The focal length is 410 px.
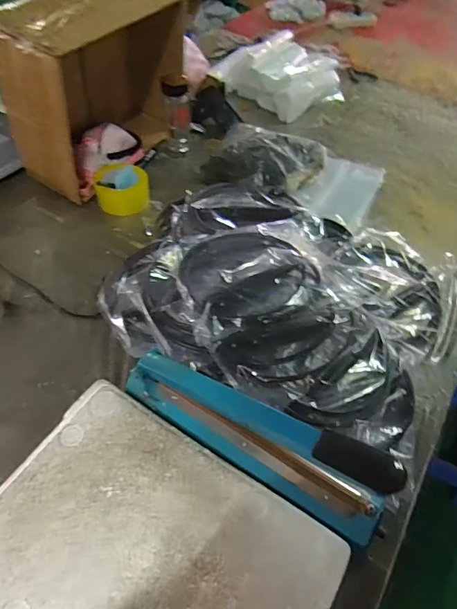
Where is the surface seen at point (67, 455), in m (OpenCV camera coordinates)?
(-0.212, 0.198, 0.541)

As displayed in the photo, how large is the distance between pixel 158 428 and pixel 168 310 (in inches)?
7.65

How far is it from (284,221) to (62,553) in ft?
2.162

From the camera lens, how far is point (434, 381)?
70.0 centimetres

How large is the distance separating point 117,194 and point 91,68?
327 mm

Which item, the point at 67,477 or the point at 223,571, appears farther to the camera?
the point at 67,477

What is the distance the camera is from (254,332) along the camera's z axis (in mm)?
639

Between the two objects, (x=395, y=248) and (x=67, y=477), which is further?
(x=395, y=248)

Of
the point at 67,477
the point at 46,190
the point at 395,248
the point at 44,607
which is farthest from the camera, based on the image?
the point at 46,190

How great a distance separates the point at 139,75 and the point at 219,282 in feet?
2.520

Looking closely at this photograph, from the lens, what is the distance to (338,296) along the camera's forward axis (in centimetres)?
70.1

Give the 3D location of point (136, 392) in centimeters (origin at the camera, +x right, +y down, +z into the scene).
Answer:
(-13.4, 12.8, 59.7)

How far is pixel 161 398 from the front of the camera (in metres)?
0.589

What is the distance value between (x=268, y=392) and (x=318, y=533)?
18.7 centimetres

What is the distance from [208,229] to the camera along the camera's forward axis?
81.1 centimetres

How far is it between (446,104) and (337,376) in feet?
3.714

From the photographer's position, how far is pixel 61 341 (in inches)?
28.15

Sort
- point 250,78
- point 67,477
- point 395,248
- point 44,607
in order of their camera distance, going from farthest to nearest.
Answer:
point 250,78
point 395,248
point 67,477
point 44,607

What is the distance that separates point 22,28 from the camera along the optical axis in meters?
0.702

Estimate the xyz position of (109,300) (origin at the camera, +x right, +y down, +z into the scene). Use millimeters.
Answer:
(-213, -8, 740)

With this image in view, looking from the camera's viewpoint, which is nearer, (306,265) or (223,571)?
(223,571)

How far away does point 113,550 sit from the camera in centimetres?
47.9

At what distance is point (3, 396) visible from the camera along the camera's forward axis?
2.135ft
